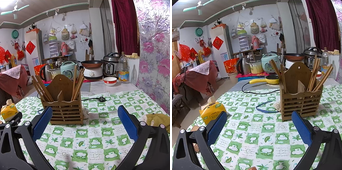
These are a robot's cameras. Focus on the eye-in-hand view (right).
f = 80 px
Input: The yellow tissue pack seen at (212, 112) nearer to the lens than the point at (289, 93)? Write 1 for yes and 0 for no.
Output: 0
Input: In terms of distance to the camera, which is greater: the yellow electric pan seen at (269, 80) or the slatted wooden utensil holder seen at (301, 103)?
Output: The yellow electric pan is farther.
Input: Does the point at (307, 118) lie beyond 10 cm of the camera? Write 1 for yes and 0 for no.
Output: 1
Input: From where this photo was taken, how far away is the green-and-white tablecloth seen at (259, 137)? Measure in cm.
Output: Depth: 21.5 cm.
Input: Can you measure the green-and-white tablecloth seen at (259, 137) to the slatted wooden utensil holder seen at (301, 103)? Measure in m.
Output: Around 0.174 m.
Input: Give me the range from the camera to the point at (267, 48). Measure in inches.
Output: Close to 86.6 in.
